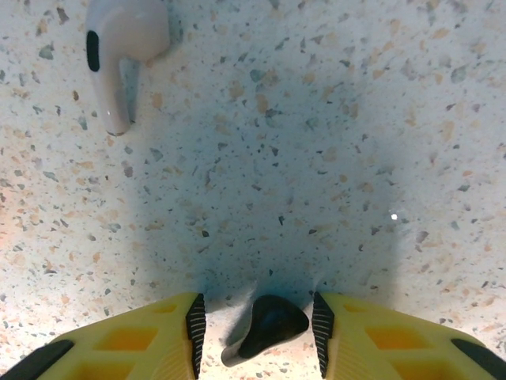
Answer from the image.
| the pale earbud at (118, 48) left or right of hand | left |
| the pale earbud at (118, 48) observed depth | 6.4 centimeters |
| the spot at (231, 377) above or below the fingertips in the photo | below |
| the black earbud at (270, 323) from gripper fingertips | 0.9 centimeters |
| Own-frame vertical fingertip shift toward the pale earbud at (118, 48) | up |
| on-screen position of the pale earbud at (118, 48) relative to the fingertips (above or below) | above |
